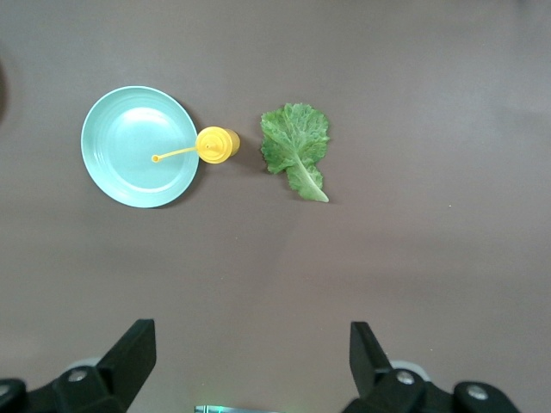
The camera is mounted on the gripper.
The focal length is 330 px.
Determine if the end effector, advanced 80 cm along its pointing direction, would still be short of the green lettuce leaf.
(A) No
(B) Yes
-> A
Left or right of the gripper: the green lettuce leaf?
(A) left
(B) right
-> B
